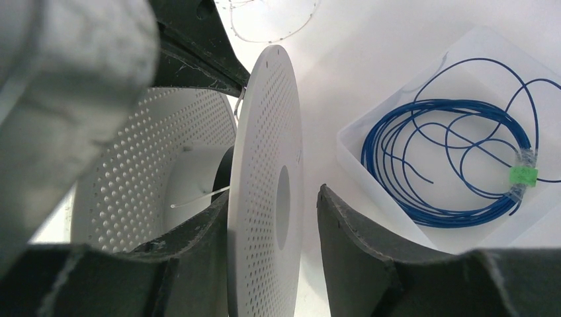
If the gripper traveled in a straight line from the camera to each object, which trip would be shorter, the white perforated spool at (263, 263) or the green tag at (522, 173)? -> the white perforated spool
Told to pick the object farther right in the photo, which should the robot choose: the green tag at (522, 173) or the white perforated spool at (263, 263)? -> the green tag
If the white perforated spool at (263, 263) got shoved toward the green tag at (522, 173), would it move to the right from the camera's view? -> yes
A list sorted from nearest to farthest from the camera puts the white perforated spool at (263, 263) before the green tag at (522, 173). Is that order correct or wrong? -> correct
